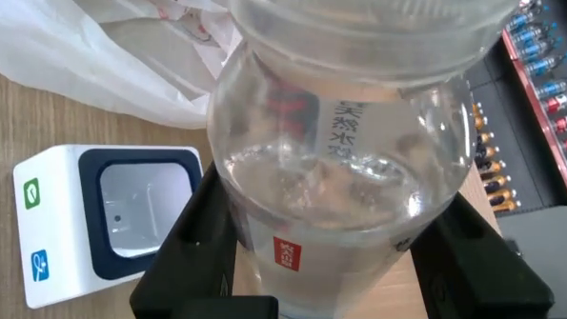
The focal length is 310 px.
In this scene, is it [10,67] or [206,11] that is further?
[206,11]

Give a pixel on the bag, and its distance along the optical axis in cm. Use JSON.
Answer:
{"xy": [117, 58], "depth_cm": 21.6}

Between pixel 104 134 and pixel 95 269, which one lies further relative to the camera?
pixel 104 134

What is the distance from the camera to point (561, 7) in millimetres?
1380

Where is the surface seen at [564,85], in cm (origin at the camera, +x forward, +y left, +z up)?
(135.3, -126.0, 33.3)

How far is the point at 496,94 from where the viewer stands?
1.590 m

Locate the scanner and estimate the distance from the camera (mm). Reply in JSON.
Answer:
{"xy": [109, 221], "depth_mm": 200}

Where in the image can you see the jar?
(341,173)

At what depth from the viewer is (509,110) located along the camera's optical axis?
1.535 meters

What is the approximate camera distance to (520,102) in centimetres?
150.2

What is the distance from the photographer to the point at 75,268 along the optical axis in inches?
7.00

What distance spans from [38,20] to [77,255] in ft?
0.459

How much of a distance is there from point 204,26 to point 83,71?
0.238m

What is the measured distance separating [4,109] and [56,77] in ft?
0.140

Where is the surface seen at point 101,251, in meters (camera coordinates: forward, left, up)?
(0.188, 0.111, -0.056)

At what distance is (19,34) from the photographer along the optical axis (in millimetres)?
188

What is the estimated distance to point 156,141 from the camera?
1.043ft

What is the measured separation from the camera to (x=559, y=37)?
137.2cm

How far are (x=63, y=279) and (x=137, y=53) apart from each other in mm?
238

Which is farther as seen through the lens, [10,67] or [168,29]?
[168,29]
